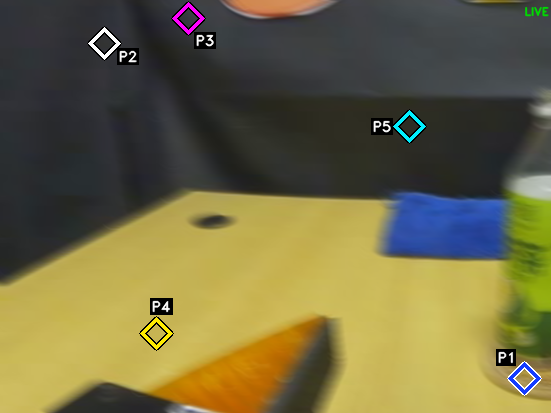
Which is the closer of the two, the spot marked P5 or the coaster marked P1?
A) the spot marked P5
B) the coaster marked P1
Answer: B)
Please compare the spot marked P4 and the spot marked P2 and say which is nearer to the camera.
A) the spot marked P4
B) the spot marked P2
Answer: A)
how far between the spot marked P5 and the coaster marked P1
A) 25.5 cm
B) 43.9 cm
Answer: B)
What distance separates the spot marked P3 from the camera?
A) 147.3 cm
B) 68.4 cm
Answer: B)
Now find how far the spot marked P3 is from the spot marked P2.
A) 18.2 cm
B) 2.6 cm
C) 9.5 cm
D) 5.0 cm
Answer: A)
